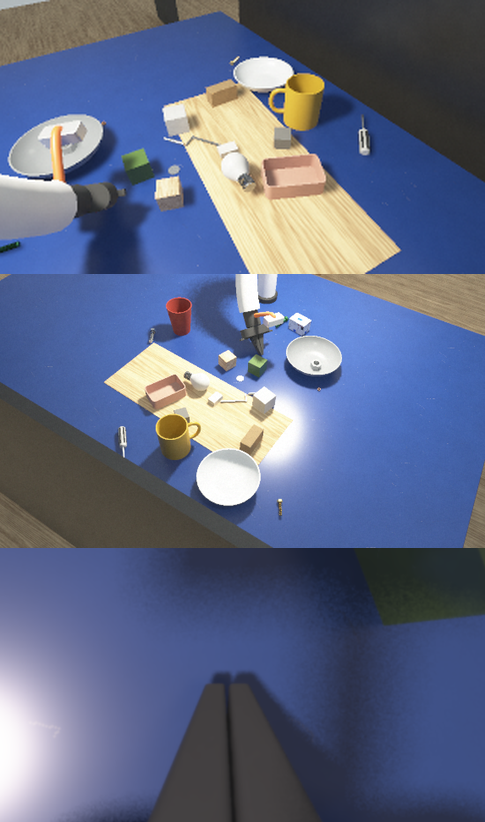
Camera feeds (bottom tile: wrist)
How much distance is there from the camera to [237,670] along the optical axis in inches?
5.61

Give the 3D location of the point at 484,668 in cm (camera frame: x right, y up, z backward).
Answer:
(5.7, 0.4, -15.4)

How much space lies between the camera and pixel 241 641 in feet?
0.467

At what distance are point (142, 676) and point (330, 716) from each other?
0.143 feet

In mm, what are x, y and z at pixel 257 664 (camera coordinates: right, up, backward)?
(3, 5, -143)

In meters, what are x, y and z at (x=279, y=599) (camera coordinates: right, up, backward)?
(0.008, 0.019, -0.144)

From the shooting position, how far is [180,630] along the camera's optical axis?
139 mm

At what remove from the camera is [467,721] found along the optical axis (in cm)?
15.4

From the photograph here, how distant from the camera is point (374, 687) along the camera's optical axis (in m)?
0.149

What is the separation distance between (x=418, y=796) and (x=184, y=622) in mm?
68

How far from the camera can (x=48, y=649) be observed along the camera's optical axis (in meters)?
0.134

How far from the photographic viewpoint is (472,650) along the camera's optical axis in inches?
6.04

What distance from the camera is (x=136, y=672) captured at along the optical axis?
0.138m

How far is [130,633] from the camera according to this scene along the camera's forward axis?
13.7cm

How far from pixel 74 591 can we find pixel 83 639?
10 millimetres
